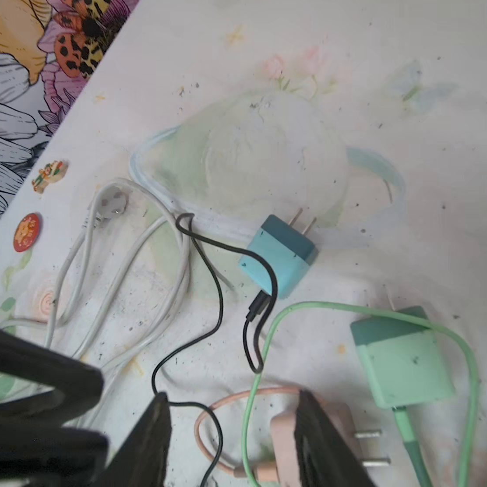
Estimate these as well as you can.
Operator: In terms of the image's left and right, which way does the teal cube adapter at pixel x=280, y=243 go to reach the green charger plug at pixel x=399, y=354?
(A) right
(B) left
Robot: A
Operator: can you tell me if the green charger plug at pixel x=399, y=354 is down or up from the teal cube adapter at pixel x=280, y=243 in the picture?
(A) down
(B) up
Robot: A
